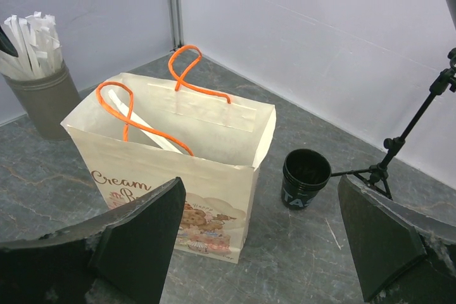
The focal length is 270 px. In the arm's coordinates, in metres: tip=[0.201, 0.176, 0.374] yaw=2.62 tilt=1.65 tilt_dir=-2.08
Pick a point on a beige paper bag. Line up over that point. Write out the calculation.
Beige paper bag: pixel (225, 130)
Where the gripper would land: below the picture
Offset right in the picture: about -0.036 m
Offset up in the picture: about 0.212 m
Picture right, in the arm's axes = (cos(yaw), sin(yaw)) = (cos(2.62), sin(2.62)) = (-0.867, 0.498)
Picture up, in the arm's axes = (-sin(yaw), cos(yaw)) = (-0.498, -0.867)
Move = offset right * picture right + offset up * picture up = -0.036 * (-0.867, 0.498) + 0.212 * (-0.498, -0.867) = (-0.074, -0.202) m
Goal = tip + move = (0.201, 0.176) + (-0.074, -0.202) = (0.127, -0.026) m
Length of the move = sqrt((-0.074)^2 + (-0.202)^2) = 0.215 m
Lined up to begin with (within 0.02 m)? 0.215 >= 0.02, so no
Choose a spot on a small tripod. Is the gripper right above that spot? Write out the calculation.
Small tripod: pixel (447, 78)
Where the gripper would land: below the picture
Offset right in the picture: about 0.297 m
Offset up in the picture: about 0.285 m
Picture right, in the arm's axes = (cos(yaw), sin(yaw)) = (cos(2.62), sin(2.62)) = (-0.867, 0.498)
Picture up, in the arm's axes = (-sin(yaw), cos(yaw)) = (-0.498, -0.867)
Move = offset right * picture right + offset up * picture up = 0.297 * (-0.867, 0.498) + 0.285 * (-0.498, -0.867) = (-0.399, -0.099) m
Goal = tip + move = (0.201, 0.176) + (-0.399, -0.099) = (-0.198, 0.077) m
Length of the move = sqrt((-0.399)^2 + (-0.099)^2) = 0.411 m
Lined up (within 0.02 m)? 0.411 >= 0.02, so no
